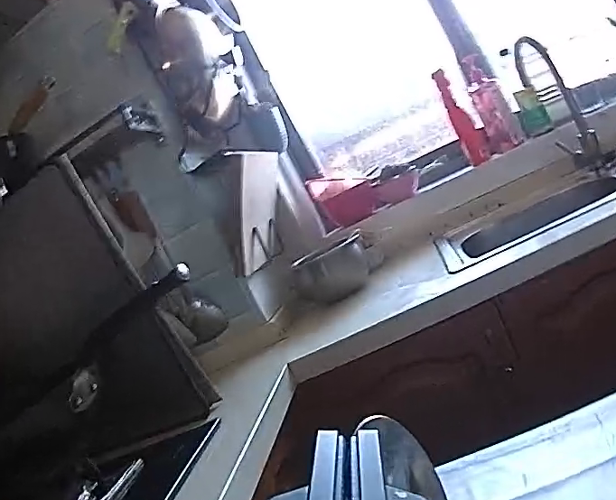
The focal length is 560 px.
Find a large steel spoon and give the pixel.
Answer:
[409, 458]

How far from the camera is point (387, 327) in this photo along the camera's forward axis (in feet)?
2.905

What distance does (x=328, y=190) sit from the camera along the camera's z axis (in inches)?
57.48

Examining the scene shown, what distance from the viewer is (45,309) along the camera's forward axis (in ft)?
2.746

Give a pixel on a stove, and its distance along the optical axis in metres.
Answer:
[93, 476], 0.632 metres

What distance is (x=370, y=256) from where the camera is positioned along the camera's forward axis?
49.71 inches

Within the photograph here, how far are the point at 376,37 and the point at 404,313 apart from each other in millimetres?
954

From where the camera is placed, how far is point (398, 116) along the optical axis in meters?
1.530

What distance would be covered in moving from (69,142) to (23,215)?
315 mm

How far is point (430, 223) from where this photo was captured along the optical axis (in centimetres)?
141.9

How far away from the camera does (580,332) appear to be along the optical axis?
0.837m

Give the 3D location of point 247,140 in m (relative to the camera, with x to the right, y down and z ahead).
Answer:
(-0.145, -0.263, 1.313)

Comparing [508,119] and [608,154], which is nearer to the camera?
[608,154]

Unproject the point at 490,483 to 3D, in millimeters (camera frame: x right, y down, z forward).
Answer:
(185, 237, 512)

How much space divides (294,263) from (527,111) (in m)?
0.735

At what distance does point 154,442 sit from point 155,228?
1.465 feet

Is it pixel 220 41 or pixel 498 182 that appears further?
pixel 498 182

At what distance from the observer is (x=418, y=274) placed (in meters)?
1.106

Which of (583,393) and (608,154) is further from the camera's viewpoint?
(608,154)
